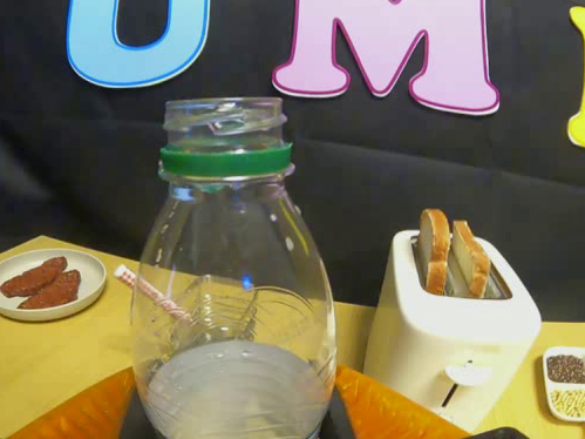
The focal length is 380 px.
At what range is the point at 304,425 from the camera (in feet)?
0.322

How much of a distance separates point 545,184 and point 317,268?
60.7 centimetres

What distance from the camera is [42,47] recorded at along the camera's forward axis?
590 millimetres

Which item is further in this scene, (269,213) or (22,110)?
(22,110)

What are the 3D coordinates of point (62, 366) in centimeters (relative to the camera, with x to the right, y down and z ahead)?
(-25.0, 19.3, 34.4)

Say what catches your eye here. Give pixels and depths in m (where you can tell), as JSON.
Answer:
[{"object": "clear cup", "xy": [269, 316]}, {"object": "striped straw", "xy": [152, 295], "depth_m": 0.089}, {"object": "white plate", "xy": [41, 286], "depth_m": 0.473}, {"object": "clear plastic bottle", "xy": [231, 265]}, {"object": "white toaster", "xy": [446, 336], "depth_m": 0.250}]

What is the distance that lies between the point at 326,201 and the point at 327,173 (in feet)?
0.166

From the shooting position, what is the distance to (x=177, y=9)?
0.533m

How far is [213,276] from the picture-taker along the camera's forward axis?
8.6 centimetres

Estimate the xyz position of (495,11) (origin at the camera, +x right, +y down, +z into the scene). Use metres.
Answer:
(0.342, -0.372, 0.465)

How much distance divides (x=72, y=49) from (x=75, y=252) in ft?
1.461

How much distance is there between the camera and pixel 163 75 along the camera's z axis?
57.2 centimetres

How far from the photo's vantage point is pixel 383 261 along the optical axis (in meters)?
0.615

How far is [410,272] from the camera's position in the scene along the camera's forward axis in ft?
1.090

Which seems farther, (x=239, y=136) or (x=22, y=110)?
(x=22, y=110)

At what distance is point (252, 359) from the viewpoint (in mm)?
89

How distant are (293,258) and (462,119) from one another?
0.540 meters

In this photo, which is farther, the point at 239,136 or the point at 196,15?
the point at 196,15
